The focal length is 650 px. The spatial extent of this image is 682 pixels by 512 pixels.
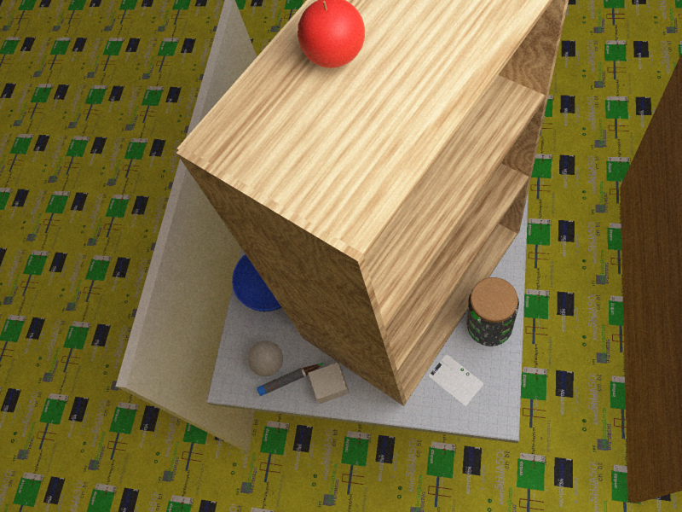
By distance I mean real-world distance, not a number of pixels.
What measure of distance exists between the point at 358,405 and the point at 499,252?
40.3 cm

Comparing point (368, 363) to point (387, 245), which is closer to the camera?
point (387, 245)

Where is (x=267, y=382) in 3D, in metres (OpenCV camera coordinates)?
(-0.141, 0.242, 1.247)

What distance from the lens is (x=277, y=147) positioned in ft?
2.192

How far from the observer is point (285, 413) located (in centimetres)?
123.3

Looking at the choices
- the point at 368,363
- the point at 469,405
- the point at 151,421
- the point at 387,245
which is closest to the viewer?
the point at 387,245

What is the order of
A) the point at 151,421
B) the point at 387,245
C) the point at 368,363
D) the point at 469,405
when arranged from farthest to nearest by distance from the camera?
the point at 151,421 → the point at 469,405 → the point at 368,363 → the point at 387,245

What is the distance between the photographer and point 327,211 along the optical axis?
62.8 centimetres

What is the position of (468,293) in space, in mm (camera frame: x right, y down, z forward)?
(244, 73, 1249)

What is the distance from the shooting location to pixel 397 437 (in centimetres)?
181.6

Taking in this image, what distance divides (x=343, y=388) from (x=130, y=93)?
1.761m

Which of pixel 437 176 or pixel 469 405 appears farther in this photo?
pixel 469 405

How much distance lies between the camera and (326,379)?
3.911 feet

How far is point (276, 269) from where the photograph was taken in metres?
0.867

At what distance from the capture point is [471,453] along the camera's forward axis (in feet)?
5.804

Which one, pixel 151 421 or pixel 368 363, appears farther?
pixel 151 421

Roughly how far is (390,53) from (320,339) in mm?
582

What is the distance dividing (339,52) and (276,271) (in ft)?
1.081

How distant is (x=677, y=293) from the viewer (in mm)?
1389

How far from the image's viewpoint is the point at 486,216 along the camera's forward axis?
1.074 m

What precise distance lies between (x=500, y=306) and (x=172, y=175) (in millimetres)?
1532

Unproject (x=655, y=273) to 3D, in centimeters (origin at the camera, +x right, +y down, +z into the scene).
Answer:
(75.3, 4.2, 156.1)

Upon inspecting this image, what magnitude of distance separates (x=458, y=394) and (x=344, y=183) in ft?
2.184
